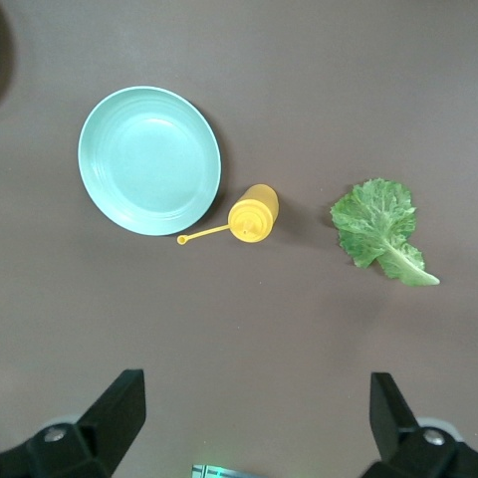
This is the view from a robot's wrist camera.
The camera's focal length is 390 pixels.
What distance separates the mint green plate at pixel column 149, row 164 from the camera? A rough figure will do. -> Around 539 millimeters.
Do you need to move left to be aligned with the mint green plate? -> yes
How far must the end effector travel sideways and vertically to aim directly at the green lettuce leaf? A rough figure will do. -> Jog 133 millimeters to the right and 48 millimeters up.
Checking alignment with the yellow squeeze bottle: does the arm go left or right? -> For the yellow squeeze bottle, it's left.
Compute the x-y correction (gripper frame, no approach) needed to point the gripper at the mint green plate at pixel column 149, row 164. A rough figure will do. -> The alignment correction needed for the mint green plate at pixel column 149, row 164 in the gripper's own frame is 177 millimeters to the left and 122 millimeters up.
